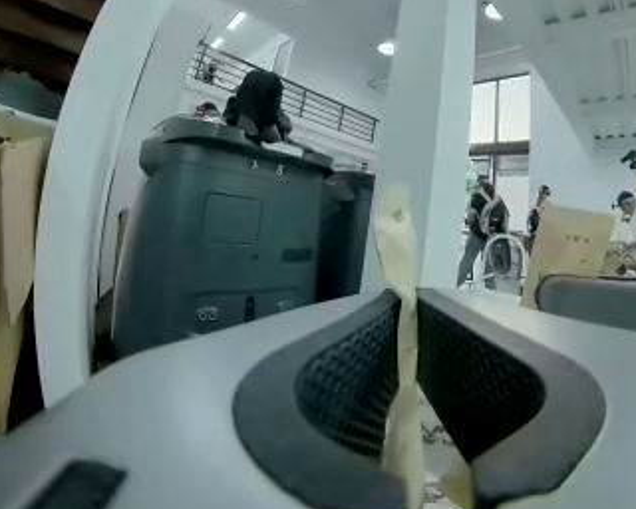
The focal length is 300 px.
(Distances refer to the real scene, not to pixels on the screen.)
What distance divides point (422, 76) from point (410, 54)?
124 mm

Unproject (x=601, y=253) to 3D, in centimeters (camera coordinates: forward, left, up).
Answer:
(12.7, -15.5, -1.3)

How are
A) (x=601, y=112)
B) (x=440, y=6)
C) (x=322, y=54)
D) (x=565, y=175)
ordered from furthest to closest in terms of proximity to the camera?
(x=322, y=54), (x=565, y=175), (x=601, y=112), (x=440, y=6)

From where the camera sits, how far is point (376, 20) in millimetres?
5411

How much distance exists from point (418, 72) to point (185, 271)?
906 mm

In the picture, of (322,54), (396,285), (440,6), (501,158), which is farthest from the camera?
(322,54)

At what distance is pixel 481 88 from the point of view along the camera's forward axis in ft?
18.12

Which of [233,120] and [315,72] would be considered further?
[315,72]

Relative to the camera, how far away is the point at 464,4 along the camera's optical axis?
2.435 feet

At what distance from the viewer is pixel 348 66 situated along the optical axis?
676.1cm

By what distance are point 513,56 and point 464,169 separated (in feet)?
21.01

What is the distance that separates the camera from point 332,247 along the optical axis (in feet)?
4.43

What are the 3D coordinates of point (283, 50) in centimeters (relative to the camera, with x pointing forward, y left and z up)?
(611.4, 107.7, 463.6)

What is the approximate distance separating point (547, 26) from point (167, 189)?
9.620ft

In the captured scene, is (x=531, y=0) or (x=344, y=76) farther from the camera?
(x=344, y=76)

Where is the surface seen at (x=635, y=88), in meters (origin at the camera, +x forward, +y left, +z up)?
(1.902, -3.736, 1.686)

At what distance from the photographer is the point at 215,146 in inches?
29.87

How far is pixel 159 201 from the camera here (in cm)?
77.0

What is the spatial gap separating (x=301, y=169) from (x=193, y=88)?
552.0 cm

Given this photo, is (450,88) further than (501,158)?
No

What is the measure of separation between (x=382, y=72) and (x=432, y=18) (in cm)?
753.4

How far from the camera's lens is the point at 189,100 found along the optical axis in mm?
5103

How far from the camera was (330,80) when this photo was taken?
671.2 centimetres
